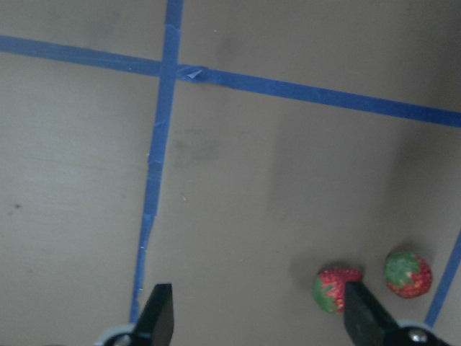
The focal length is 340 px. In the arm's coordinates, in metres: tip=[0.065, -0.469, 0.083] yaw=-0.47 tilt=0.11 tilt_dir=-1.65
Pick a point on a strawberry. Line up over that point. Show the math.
Strawberry: pixel (407, 272)
Going straight down, the gripper lands at: (243, 228)
Error right in the picture ≈ 0.112 m
Error up in the picture ≈ -0.027 m
Picture right, in the arm's axes = (cos(yaw), sin(yaw)) = (cos(-0.47), sin(-0.47)) = (0.892, -0.453)
Picture up, in the arm's axes = (-sin(yaw), cos(yaw)) = (0.453, 0.892)
Move = error right · picture right + error up · picture up = 0.112 · (0.892, -0.453) + (-0.027) · (0.453, 0.892) = (0.088, -0.075) m
Goal = tip + move = (0.065, -0.469) + (0.088, -0.075) = (0.153, -0.544) m
Distance to move = √(0.088² + (-0.075)²) = 0.116 m
Lined up before moving (within 0.02 m)? 0.116 ≥ 0.02, so no
